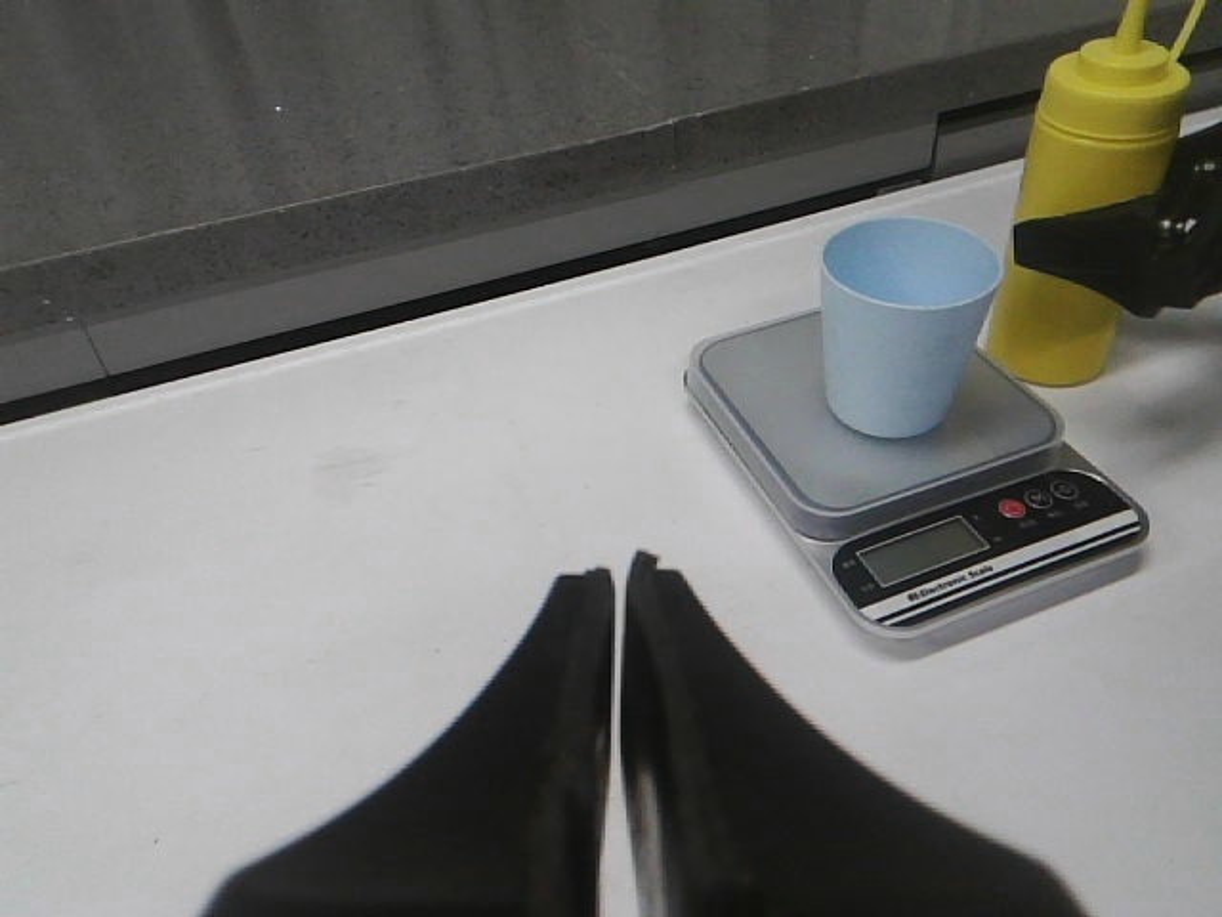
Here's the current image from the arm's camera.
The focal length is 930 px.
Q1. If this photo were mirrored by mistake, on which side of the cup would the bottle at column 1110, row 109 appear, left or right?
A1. left

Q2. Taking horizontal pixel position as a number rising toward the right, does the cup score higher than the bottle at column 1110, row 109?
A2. no

